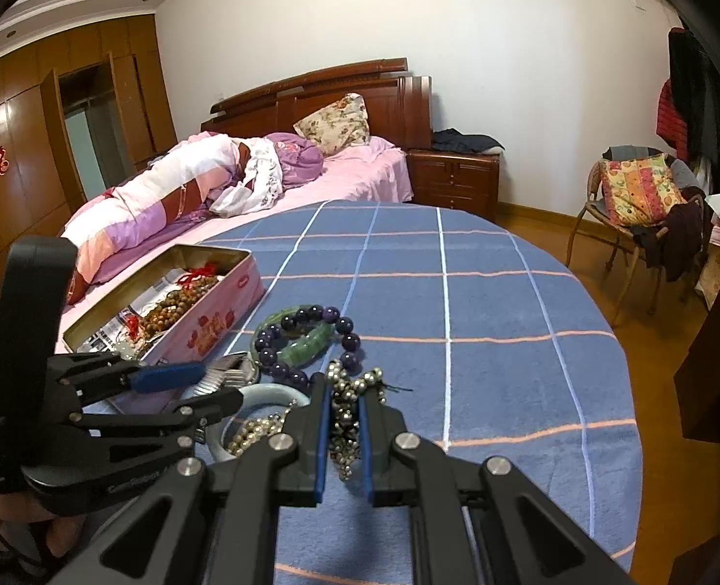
Point (554,209) appears at a camera distance of 171 cm.
Point (456,216) sits 40 cm from the camera.
The camera sees point (549,289) at a depth of 25 cm.
Point (492,327) sits 23 cm from the camera.
From where the picture was taken, point (407,104) is about 153 cm away.
